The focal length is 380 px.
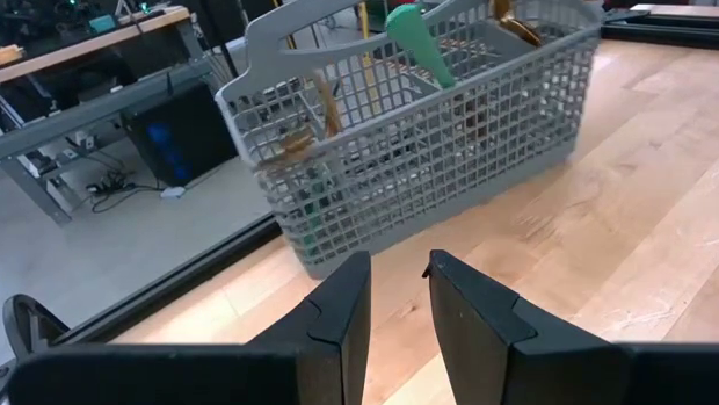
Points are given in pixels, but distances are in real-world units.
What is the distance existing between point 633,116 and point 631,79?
0.337ft

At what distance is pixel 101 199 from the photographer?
2.302 meters

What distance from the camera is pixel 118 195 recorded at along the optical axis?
7.485ft

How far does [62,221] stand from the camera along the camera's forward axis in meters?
2.184

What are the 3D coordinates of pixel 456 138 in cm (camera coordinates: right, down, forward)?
(8.7, -5.7, 33.8)

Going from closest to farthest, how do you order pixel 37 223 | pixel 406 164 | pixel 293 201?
pixel 293 201
pixel 406 164
pixel 37 223

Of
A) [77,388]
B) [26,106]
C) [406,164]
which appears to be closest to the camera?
[77,388]

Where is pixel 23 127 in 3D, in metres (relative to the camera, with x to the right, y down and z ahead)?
(-1.758, -0.395, 1.965)

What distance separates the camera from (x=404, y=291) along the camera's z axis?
1.027 feet

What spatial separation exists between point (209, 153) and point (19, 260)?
1.107 m

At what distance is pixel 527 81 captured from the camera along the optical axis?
33.6 cm

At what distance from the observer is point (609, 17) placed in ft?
2.035

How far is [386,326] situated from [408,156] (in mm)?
144

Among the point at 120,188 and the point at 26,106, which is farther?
the point at 120,188

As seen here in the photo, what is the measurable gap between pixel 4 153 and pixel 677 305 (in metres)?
2.625

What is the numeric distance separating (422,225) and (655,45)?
1.662ft

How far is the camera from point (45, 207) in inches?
84.37

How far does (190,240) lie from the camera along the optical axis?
1.766 m

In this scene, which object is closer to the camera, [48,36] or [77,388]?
[77,388]

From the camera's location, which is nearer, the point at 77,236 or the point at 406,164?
the point at 406,164

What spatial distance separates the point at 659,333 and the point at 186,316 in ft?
1.210

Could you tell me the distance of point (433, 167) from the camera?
13.63 inches

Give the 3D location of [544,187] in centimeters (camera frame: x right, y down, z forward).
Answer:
(18.5, -1.5, 37.4)
